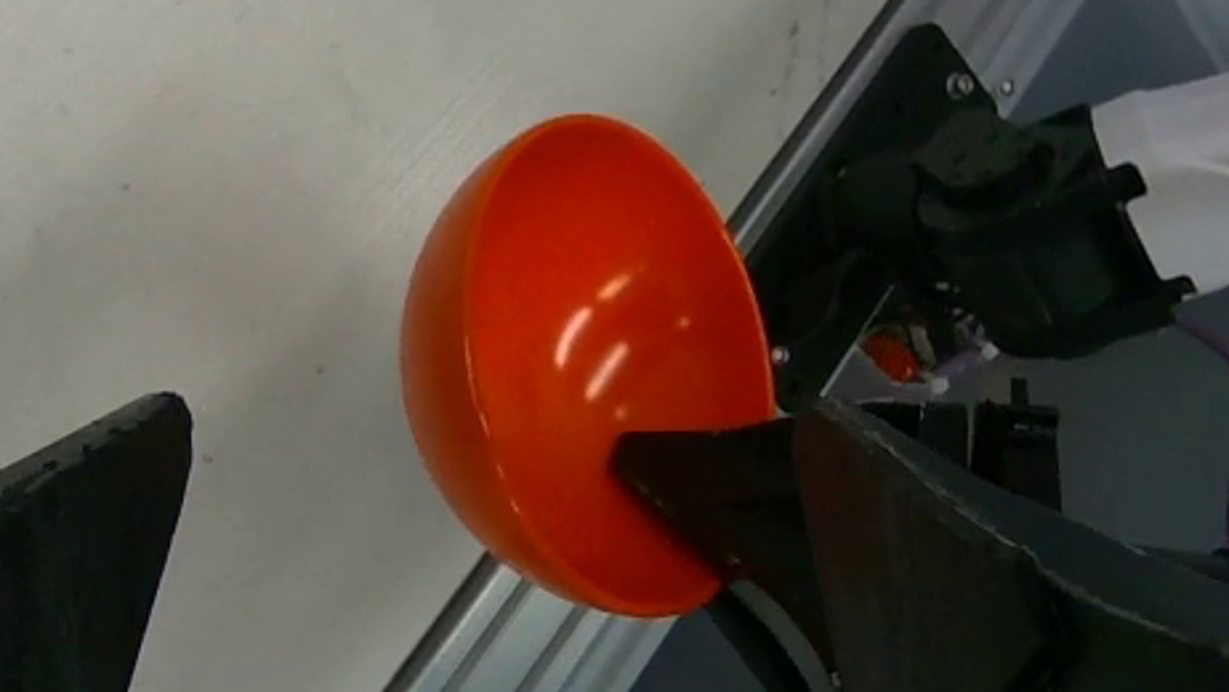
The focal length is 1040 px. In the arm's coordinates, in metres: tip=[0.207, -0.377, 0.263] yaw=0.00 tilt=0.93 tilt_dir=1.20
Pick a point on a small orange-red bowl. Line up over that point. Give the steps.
Small orange-red bowl: at (583, 307)
Where the gripper would land: (200, 360)
Gap right in the image ≈ 0.076 m
Gap up in the image ≈ 0.020 m
Image right, in the arm's axes = (cos(yaw), sin(yaw)) = (cos(0.00), sin(0.00)) = (1.000, 0.000)
Image up, in the arm's axes = (-sin(yaw), cos(yaw)) = (0.000, 1.000)
Move = gap right × image right + gap up × image up = 0.076 × (1.000, 0.000) + 0.020 × (0.000, 1.000) = (0.076, 0.020) m
New position = tip + move = (0.207, -0.377) + (0.076, 0.020) = (0.283, -0.357) m
Distance to move = √(0.076² + 0.020²) = 0.079 m
Lined up to begin with (within 0.02 m)? 0.079 ≥ 0.02, so no
